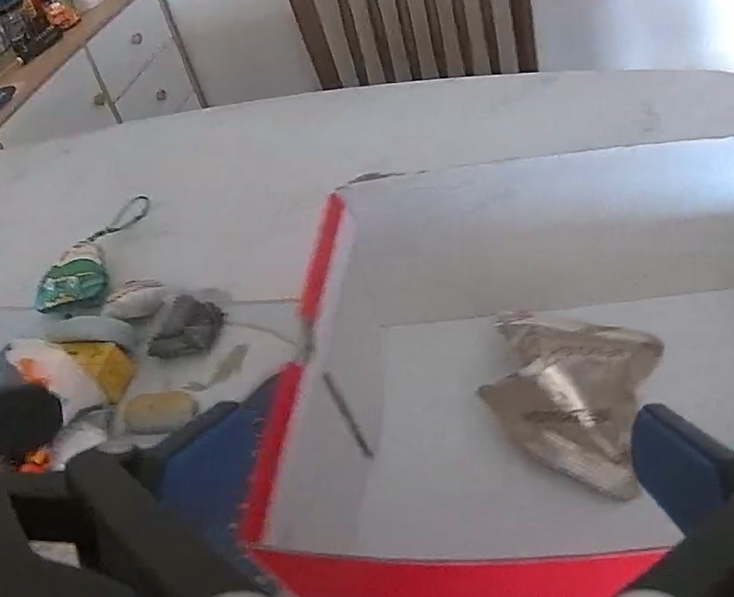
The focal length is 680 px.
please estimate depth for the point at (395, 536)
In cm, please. The depth is 33 cm.
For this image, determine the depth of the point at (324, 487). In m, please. The camera is 0.30 m from the point at (324, 487).
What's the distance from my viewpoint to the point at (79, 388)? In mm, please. Approximately 398 mm.
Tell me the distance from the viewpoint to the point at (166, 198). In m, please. 0.64 m, roughly.
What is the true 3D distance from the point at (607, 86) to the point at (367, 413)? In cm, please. I get 39 cm.
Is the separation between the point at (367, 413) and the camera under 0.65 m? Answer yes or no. Yes
